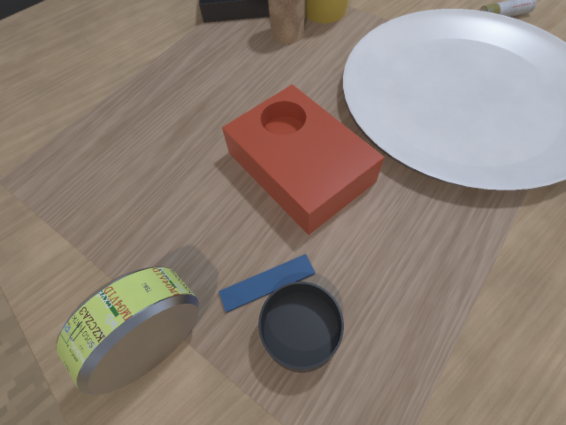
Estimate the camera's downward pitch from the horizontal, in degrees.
About 60 deg.
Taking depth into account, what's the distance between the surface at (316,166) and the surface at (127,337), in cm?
About 19 cm.
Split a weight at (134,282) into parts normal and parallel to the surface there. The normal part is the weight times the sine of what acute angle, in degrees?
About 58 deg.
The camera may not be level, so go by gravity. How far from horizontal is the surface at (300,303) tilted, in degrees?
About 0 deg.
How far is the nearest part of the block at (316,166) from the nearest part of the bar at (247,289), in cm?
About 2 cm.
